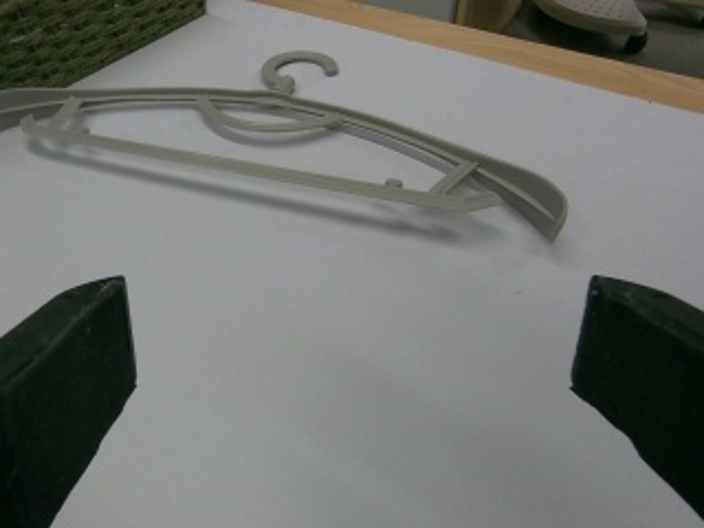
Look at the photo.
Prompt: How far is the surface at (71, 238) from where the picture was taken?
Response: 27.6 centimeters.

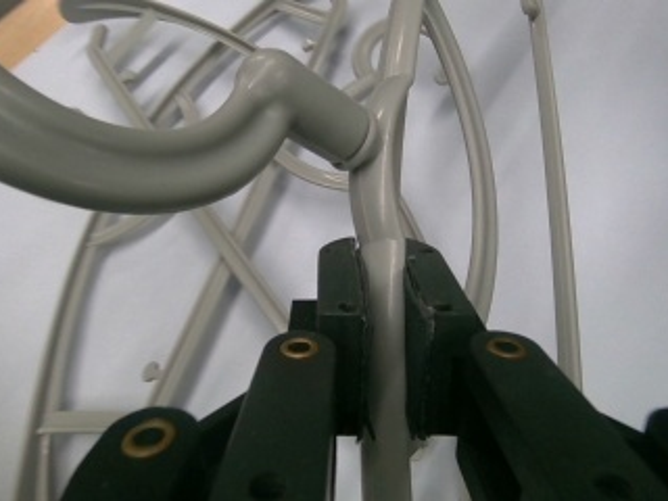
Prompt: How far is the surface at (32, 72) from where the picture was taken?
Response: 34.1 centimeters.

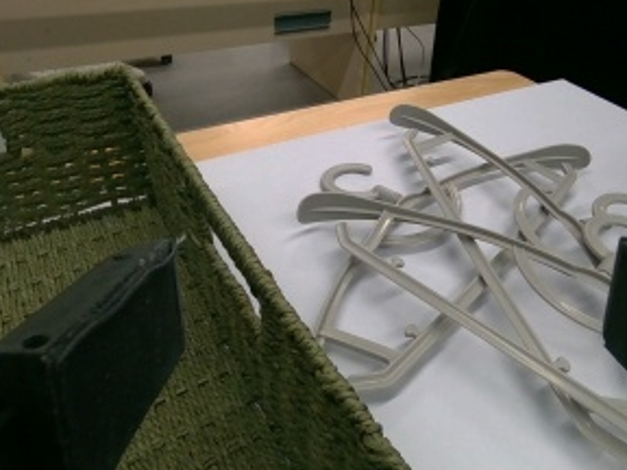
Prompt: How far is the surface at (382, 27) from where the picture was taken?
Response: 166.4 centimeters.

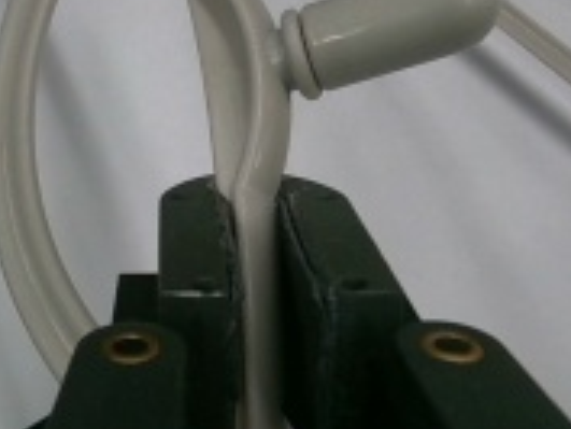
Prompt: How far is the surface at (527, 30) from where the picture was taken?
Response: 27.2 centimeters.

